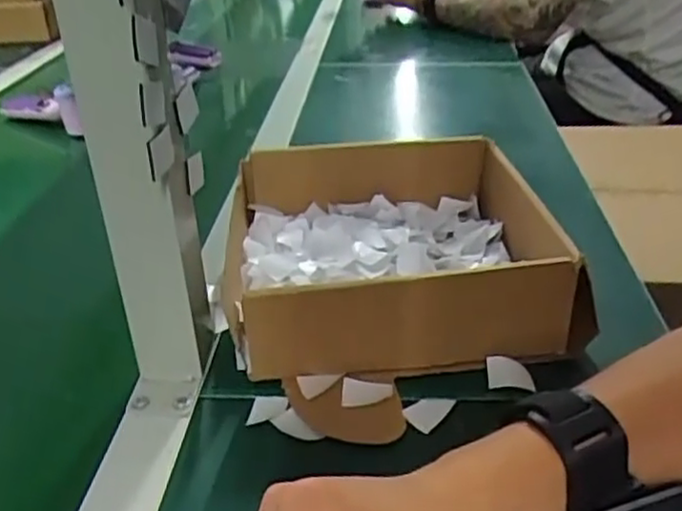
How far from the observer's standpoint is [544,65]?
1.44 m

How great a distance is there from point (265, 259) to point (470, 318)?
15.1 centimetres

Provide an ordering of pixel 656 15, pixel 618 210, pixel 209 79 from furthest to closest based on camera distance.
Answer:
pixel 656 15, pixel 209 79, pixel 618 210

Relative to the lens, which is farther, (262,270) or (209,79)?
(209,79)

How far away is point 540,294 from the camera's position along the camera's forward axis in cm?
41.6

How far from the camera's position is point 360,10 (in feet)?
4.50

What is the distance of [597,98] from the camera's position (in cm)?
123.7

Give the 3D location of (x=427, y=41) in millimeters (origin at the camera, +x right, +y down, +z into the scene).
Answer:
(135, -334, 1095)

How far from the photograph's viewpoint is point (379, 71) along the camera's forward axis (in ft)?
3.36

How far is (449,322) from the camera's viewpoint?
0.42m

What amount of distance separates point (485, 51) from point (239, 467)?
81.8 cm

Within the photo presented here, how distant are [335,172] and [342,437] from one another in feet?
0.91

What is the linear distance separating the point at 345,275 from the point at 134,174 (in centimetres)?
16.6

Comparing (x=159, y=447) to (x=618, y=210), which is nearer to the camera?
(x=159, y=447)

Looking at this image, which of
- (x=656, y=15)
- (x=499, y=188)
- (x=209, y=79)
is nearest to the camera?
(x=499, y=188)

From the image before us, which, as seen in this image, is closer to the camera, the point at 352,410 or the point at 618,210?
the point at 352,410

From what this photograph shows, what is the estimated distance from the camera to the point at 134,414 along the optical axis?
0.42 metres

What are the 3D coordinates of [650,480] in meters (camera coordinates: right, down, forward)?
(0.143, 0.104, 0.326)

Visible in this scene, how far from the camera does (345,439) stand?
1.284 feet

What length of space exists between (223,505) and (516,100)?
0.66 m

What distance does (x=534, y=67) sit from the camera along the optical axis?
144.6 cm

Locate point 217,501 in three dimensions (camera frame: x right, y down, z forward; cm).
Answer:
(-6.4, 12.8, 36.1)

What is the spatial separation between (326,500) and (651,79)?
1.18 m
